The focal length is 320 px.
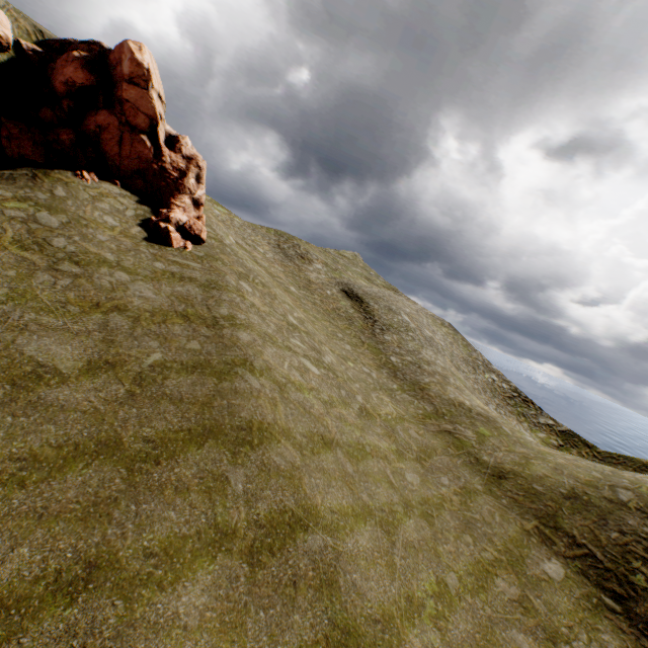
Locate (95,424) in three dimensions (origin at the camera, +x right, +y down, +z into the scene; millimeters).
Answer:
(-6953, 3068, 9867)

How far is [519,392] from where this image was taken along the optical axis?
4566cm

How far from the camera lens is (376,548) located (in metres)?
11.7

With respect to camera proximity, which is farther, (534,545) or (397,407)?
(397,407)

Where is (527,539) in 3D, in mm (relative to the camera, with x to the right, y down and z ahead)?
(10025, 10625, 16000)

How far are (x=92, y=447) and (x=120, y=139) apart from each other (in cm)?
1922

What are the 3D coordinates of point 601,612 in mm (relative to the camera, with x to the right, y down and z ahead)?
(11661, 12086, 13594)

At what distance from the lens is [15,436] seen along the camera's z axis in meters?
8.77

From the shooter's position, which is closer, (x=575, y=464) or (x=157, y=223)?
(x=157, y=223)

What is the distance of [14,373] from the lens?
9.93 m

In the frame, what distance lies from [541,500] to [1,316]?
86.4 ft

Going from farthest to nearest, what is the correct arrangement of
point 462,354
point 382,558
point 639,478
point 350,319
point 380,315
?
point 462,354 → point 380,315 → point 350,319 → point 639,478 → point 382,558

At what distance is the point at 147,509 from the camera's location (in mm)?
8758

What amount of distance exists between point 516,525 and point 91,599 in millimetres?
18144

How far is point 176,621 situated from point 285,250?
4102 centimetres

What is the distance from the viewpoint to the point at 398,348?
3234 centimetres

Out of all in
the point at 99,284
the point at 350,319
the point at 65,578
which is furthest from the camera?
the point at 350,319

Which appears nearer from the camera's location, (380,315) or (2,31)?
(2,31)

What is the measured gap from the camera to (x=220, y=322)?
1590cm

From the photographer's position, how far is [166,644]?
7020 millimetres

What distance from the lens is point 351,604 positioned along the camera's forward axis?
9.56m

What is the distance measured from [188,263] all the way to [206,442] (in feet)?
37.5

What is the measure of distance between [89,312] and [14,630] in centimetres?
974
